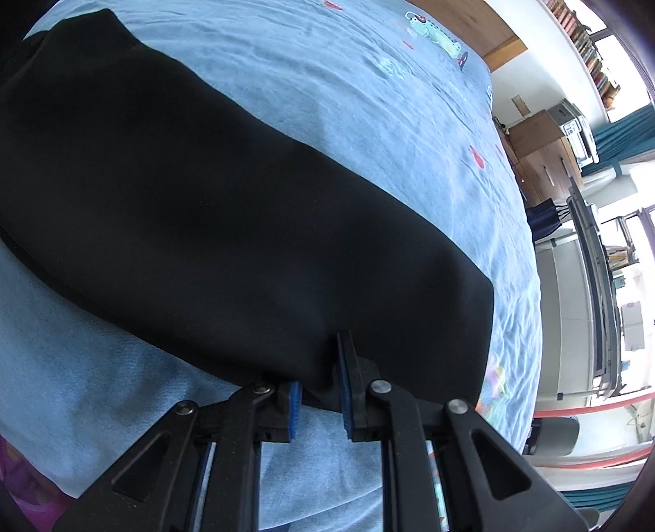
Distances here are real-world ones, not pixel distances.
Going straight from the point at 445,309 to the point at 392,331 covers 5.0 centimetres.
From the lens, the point at 156,356 is about 8.8 centimetres away.
The depth of the point at 443,289 is 16.0 centimetres.
From the camera's viewpoint, the closer of the point at 175,447 and the point at 392,331 is the point at 175,447.
